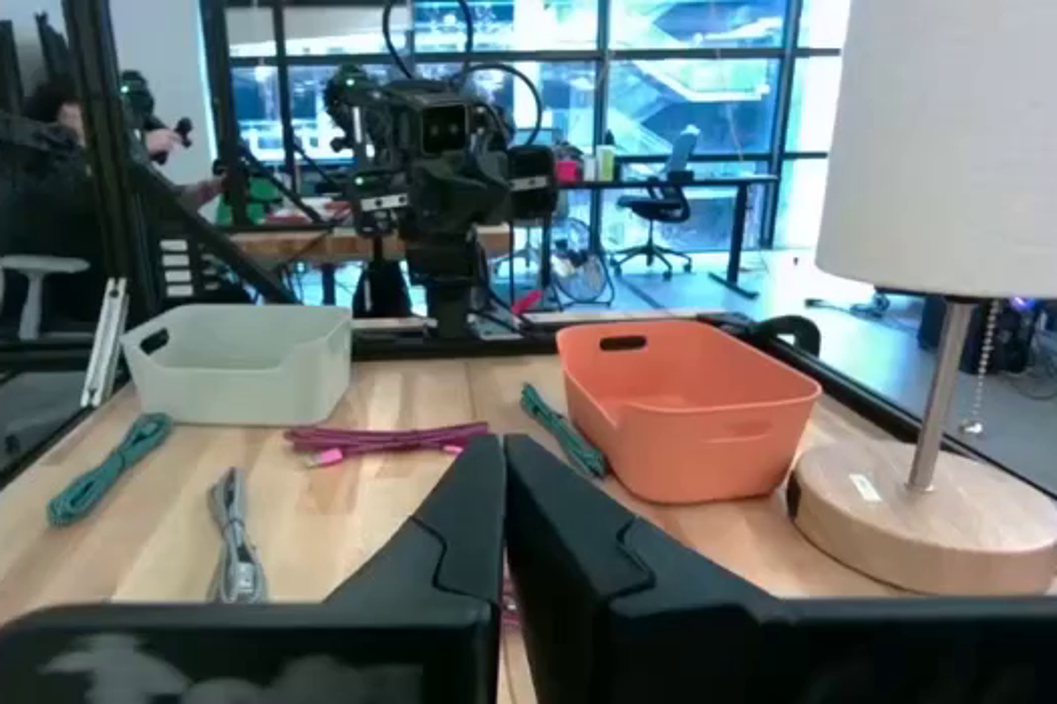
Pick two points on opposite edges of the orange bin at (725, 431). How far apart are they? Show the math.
True span ≈ 18.8 cm
Opposite edges: (568, 411), (810, 411)
Apparent span = 810 - 568 = 242 px
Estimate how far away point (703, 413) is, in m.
0.42
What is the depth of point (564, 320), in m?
0.89
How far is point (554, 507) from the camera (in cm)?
7.8
